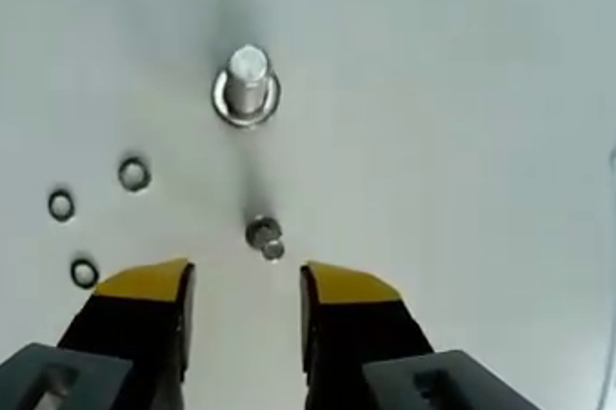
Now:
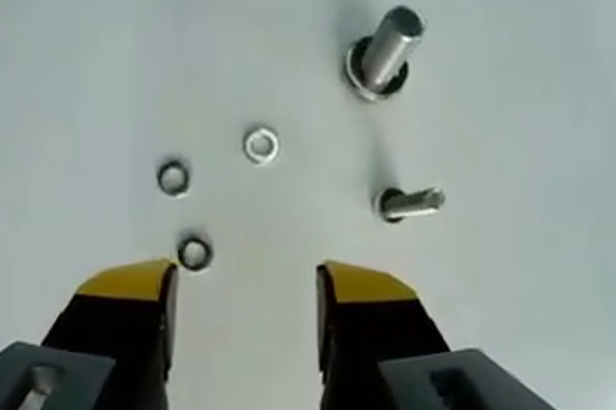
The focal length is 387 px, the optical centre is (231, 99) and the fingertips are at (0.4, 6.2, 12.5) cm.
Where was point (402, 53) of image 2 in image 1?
[259, 86]
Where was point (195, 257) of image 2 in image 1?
[85, 277]
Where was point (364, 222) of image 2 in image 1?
[238, 248]
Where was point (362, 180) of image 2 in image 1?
[234, 208]
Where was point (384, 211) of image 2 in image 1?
[254, 239]
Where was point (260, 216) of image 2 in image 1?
[138, 242]
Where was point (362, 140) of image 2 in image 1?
[234, 168]
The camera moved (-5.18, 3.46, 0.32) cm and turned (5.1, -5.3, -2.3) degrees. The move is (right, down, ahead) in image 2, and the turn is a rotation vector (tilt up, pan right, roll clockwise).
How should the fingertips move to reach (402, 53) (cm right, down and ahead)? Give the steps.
Match in image 1: (259, 86)
Lens distortion: too large to triangulate
Depth by eye ≈ 15.9 cm
Right of the camera ≈ 7.6 cm
Down from the camera ≈ -2.0 cm
From the fingertips = (right, down, depth) - fingertips = (7.6, -2.0, 15.9) - (0.4, 6.2, 12.5) = (7.2, -8.2, 3.4) cm
Would the fingertips close on that exact spot? no
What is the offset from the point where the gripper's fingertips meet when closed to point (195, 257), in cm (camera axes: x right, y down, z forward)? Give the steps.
Match in image 1: (85, 277)
Lens distortion: too large to triangulate
Depth by eye ≈ 18.9 cm
Right of the camera ≈ -1.8 cm
Down from the camera ≈ 8.3 cm
From the fingertips = (right, down, depth) - fingertips = (-1.8, 8.3, 18.9) - (0.4, 6.2, 12.5) = (-2.2, 2.1, 6.4) cm
Would the fingertips close on that exact spot? no
